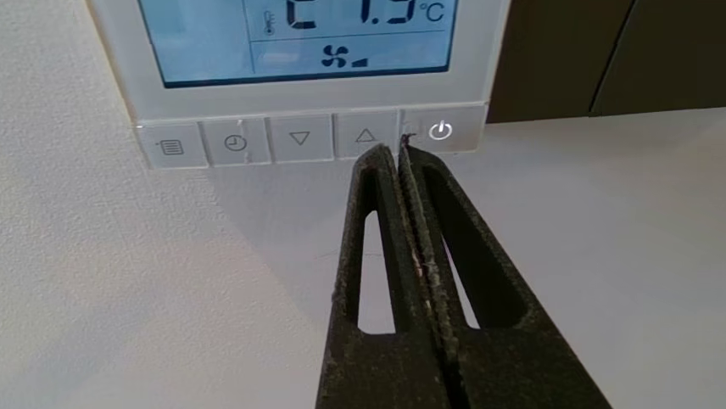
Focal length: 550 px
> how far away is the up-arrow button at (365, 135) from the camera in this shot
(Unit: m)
0.129
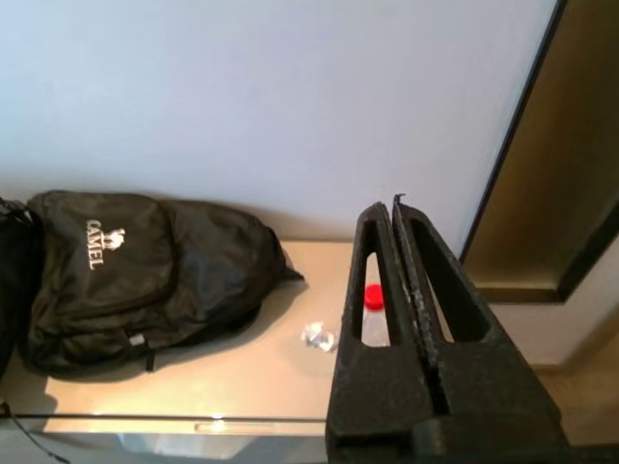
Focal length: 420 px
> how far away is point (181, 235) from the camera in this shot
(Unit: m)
0.722
